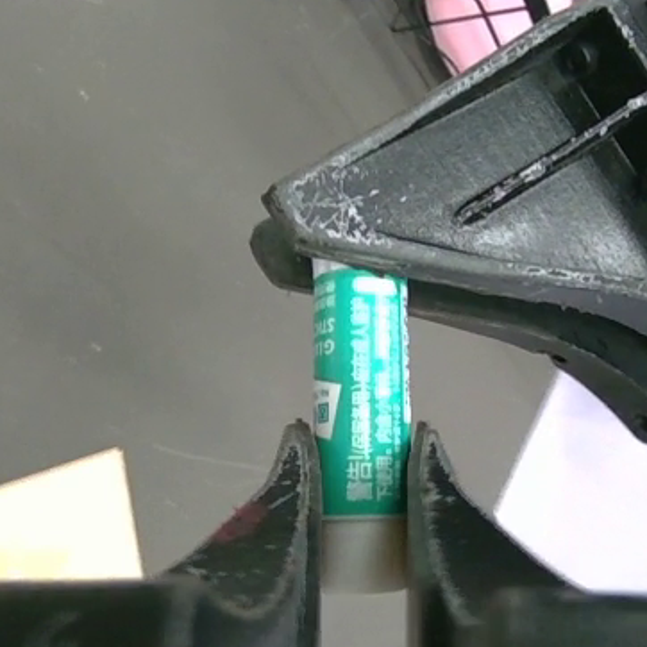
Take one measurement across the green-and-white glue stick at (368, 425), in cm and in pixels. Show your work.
Actual size: about 1.8 cm
Edge pixels: (315, 425), (410, 425)
Size in the image = 410 - 315 = 95 px
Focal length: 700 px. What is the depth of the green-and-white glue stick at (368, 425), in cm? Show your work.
Depth = focal length * actual size / size in the image = 700 * 1.8 / 95 = 13.3 cm
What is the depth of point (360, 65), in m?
0.536
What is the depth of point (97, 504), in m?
0.430
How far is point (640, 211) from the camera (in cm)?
15.2
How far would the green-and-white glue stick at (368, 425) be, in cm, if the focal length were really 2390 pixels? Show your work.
Depth = focal length * actual size / size in the image = 2390 * 1.8 / 95 = 45.3 cm
